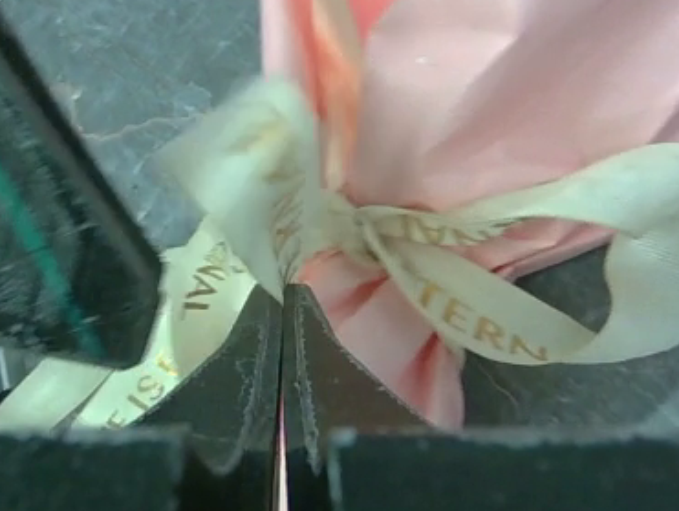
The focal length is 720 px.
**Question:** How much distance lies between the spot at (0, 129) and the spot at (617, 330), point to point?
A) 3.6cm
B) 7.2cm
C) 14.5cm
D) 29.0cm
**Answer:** C) 14.5cm

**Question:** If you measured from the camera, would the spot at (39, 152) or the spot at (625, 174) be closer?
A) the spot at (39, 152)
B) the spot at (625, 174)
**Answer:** A) the spot at (39, 152)

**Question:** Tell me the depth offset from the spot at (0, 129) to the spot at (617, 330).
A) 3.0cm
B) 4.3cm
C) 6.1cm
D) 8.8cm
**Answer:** D) 8.8cm

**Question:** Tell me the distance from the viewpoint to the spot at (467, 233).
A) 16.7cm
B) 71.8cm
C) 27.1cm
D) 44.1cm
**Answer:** A) 16.7cm

